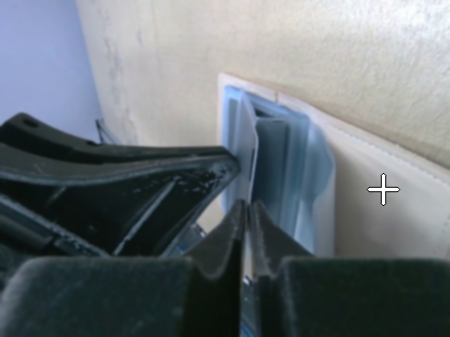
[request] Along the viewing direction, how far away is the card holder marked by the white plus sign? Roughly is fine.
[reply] 12 cm
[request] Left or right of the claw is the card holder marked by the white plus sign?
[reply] right
